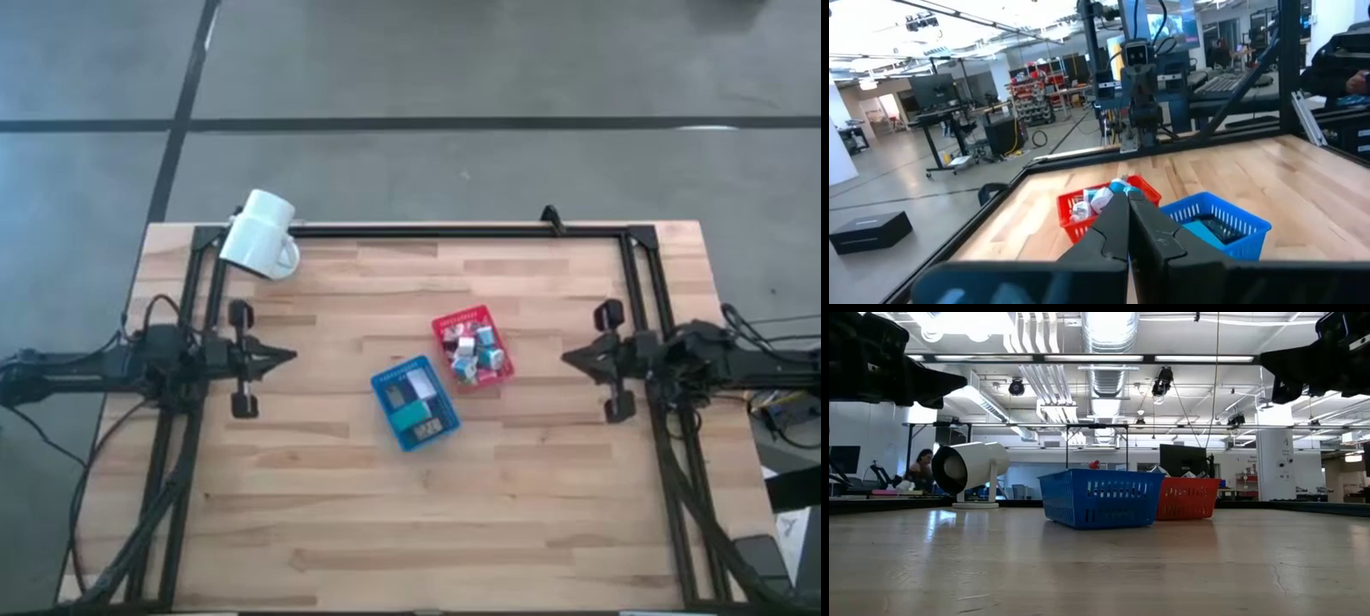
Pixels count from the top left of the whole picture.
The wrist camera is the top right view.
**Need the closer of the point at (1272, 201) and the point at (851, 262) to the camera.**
The point at (1272, 201)

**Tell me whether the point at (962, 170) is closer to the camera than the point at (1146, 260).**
No

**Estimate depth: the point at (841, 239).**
2407 mm

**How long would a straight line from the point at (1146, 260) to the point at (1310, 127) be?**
719 mm

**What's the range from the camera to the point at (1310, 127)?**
617 mm

